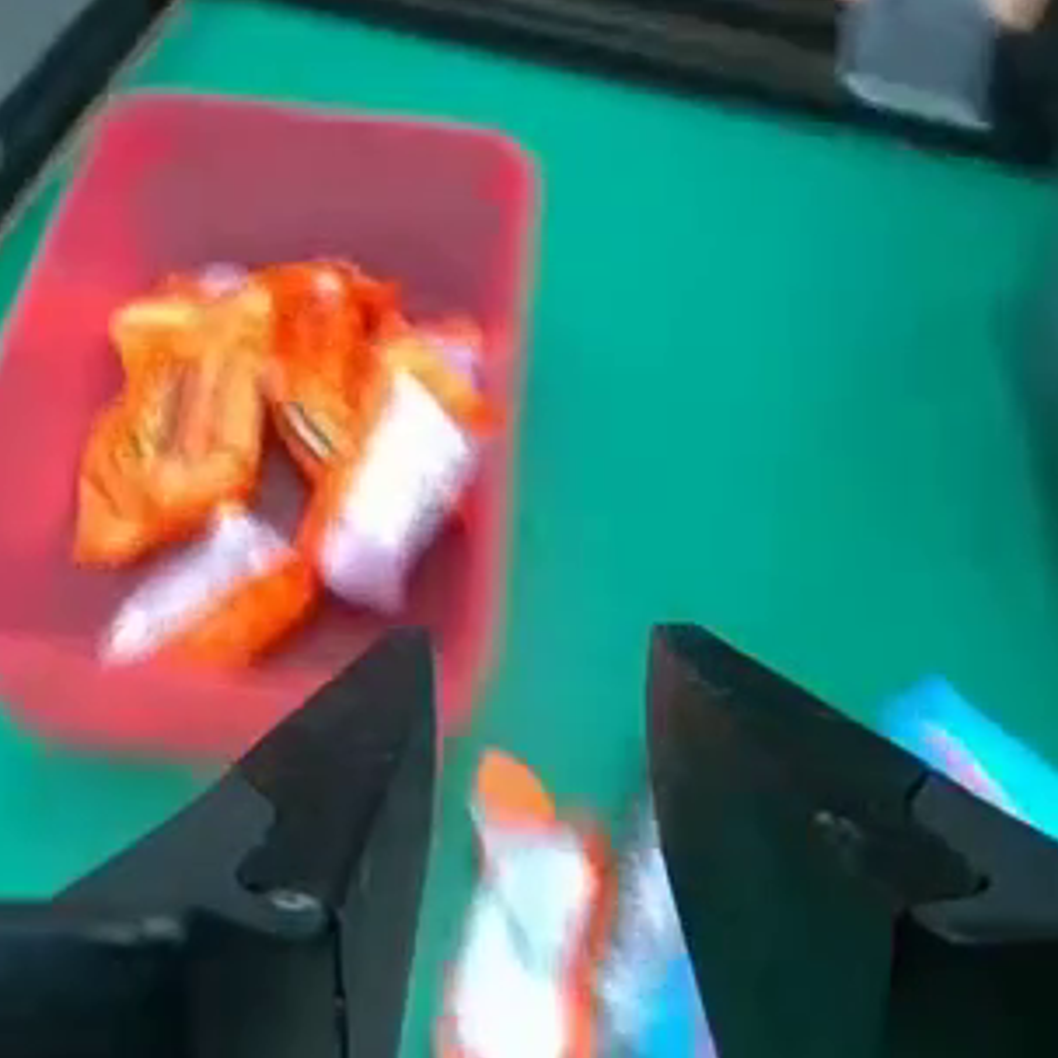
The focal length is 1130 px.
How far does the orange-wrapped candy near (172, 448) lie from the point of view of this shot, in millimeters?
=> 310 mm
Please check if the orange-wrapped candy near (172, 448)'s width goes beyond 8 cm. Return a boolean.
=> False
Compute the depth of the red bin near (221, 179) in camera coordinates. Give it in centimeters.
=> 34 cm
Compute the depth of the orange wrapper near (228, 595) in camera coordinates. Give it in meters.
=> 0.28 m
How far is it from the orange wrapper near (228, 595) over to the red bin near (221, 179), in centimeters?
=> 13 cm
